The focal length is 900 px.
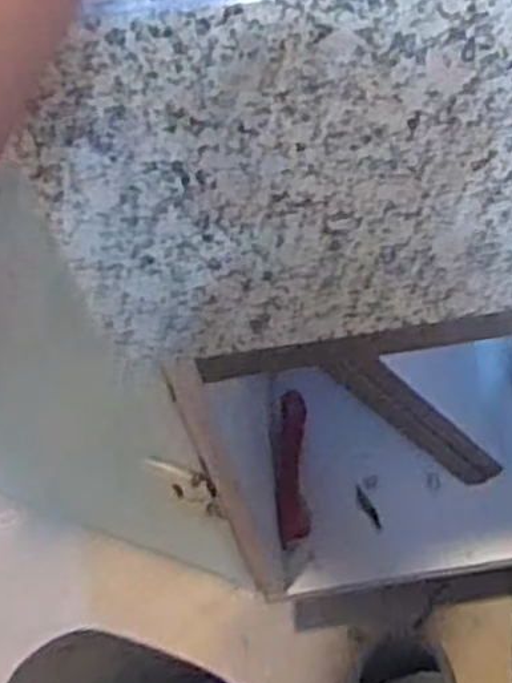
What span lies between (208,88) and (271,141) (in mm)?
39

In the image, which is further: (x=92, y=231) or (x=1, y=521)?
(x=1, y=521)

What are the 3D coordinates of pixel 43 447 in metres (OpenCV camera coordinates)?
(-0.264, 0.126, 1.216)

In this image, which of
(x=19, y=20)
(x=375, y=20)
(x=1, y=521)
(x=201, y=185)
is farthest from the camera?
(x=1, y=521)

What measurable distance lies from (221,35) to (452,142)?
4.53 inches

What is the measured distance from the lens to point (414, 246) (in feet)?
1.42

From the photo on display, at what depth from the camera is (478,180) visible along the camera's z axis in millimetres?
394

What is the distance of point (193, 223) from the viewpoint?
409 mm

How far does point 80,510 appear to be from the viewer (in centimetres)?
121.5

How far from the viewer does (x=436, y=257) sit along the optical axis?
17.39 inches

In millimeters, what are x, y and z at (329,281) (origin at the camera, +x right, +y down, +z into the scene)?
(37, -31, 453)

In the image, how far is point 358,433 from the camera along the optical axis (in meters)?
1.00

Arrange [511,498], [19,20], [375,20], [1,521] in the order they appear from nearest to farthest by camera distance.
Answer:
[19,20] < [375,20] < [511,498] < [1,521]

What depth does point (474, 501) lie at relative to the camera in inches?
38.24

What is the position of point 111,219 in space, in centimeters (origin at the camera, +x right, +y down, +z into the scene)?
(-6.4, -5.5, 40.4)

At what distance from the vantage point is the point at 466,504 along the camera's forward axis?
96.7 cm

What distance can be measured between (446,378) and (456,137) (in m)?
0.61

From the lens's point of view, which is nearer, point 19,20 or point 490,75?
point 19,20

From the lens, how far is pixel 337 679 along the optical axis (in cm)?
105.4

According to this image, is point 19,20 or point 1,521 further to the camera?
point 1,521

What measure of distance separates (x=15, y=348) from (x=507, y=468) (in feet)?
2.04

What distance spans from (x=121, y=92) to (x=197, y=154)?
4.5 centimetres

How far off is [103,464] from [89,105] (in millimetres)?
906
